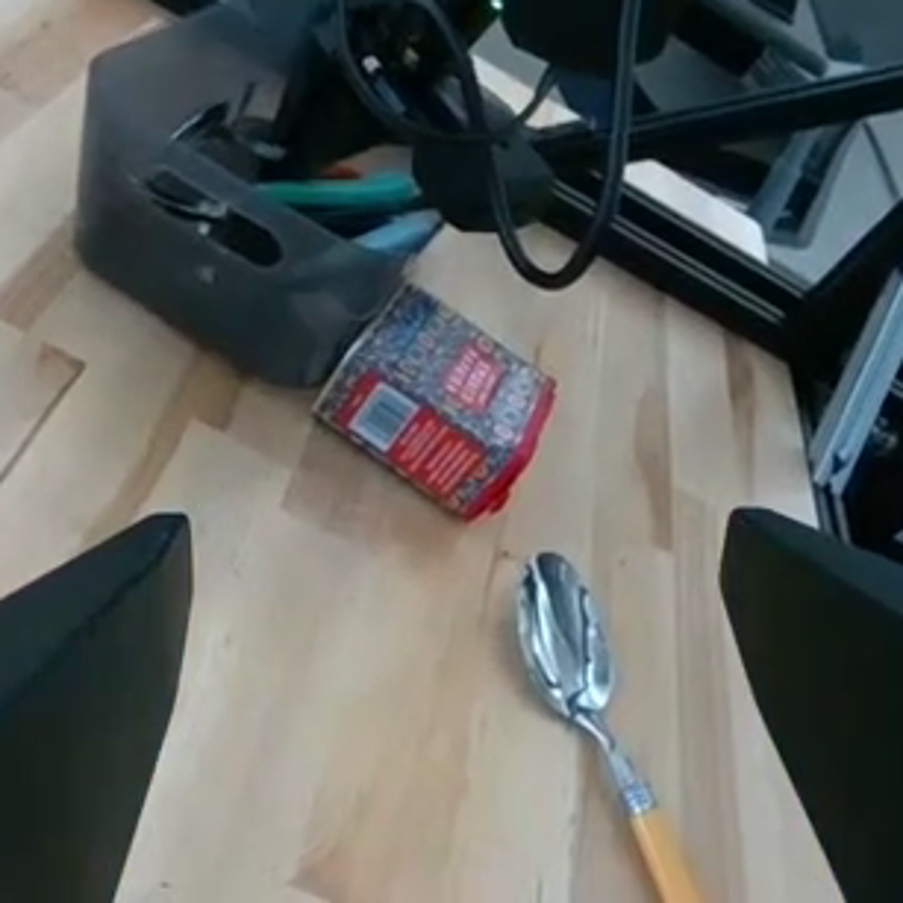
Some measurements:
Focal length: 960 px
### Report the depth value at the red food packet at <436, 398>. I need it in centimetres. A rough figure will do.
Estimated at 36 centimetres.

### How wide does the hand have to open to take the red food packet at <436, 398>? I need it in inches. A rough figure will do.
Best guess: 3 inches.

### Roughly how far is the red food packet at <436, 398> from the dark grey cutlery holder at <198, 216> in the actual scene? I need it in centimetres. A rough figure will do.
Roughly 11 centimetres.

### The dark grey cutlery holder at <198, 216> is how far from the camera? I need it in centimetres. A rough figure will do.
Its depth is about 34 centimetres.

